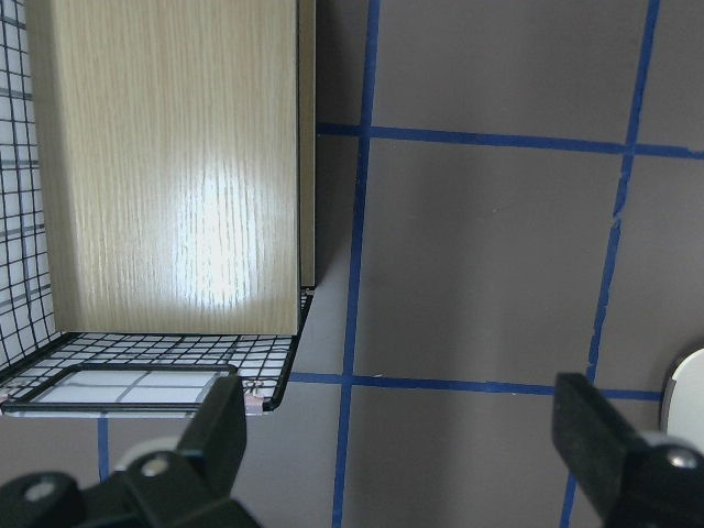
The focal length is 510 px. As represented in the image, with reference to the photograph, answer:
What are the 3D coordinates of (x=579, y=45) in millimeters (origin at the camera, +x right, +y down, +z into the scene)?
(199, -195, 455)

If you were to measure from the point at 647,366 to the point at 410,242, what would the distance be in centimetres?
26.0

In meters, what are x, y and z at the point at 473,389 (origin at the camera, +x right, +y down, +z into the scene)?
(0.113, 0.123, 0.491)

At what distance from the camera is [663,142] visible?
0.47 metres

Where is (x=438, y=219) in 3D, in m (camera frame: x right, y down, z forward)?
(0.076, -0.040, 0.472)

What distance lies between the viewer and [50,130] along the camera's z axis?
379 millimetres

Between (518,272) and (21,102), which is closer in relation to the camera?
(21,102)

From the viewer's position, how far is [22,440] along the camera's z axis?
486 mm

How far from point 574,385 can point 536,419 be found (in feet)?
1.31

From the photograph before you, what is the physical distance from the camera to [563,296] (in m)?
0.48

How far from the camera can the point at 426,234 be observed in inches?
18.62

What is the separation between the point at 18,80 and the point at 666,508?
0.47 m

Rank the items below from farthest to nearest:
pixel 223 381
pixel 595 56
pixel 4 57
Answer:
pixel 595 56 > pixel 4 57 > pixel 223 381

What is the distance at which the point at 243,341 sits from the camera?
0.42 meters

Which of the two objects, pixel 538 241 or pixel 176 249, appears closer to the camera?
pixel 176 249

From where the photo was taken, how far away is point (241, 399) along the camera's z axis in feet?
0.46

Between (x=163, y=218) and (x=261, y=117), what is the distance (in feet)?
0.35

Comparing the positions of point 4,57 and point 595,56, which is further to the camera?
point 595,56

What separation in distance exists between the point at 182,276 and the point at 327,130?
0.593 ft

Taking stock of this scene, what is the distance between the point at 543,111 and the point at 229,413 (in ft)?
1.40

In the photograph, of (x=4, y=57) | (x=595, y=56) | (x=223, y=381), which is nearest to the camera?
(x=223, y=381)

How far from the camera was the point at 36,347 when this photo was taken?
0.41 meters

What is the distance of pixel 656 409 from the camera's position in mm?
496
